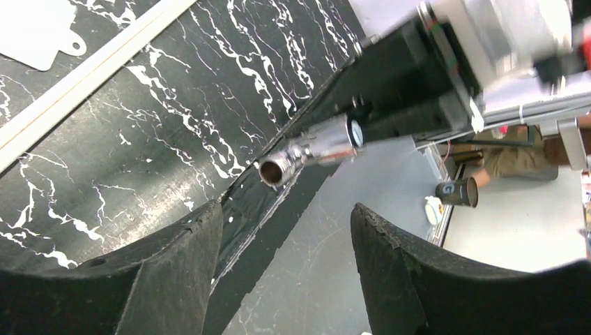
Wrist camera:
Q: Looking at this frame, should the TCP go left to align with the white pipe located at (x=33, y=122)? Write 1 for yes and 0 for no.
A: 1
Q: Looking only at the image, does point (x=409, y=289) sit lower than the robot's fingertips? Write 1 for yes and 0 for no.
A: 1
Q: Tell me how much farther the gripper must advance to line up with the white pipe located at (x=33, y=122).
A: 5in
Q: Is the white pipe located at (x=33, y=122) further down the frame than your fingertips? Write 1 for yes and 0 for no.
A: 0
